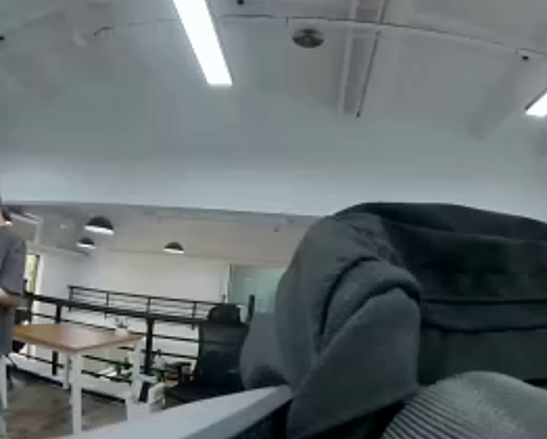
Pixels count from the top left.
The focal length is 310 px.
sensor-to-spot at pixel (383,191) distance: 10.5 feet.
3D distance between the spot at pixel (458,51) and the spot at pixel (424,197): 5.1 feet.
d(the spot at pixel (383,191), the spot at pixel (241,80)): 6.7 feet.
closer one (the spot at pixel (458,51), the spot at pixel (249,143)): The spot at pixel (458,51).
